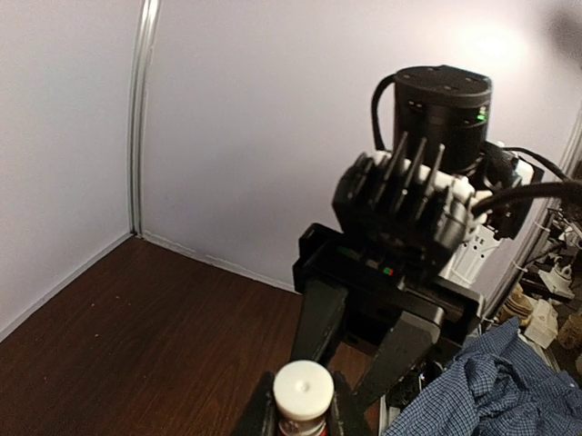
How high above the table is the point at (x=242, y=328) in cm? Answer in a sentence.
Its height is 0.0 centimetres.
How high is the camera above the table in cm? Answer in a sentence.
The camera is at 47.1 centimetres.
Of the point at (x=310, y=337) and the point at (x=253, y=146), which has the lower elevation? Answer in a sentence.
It's the point at (x=253, y=146).
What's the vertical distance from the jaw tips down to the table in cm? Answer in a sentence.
The tips are 38.3 centimetres up.
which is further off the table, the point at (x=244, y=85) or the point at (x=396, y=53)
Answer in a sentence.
The point at (x=396, y=53) is higher.
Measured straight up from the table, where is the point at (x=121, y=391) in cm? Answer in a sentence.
It's 0.0 centimetres up.
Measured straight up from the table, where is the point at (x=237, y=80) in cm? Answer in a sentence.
It's 44.1 centimetres up.
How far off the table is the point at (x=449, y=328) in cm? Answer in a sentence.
Its height is 38.1 centimetres.
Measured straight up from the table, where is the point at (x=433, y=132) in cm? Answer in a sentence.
It's 46.1 centimetres up.
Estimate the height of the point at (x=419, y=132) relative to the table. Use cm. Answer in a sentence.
Its height is 45.8 centimetres.
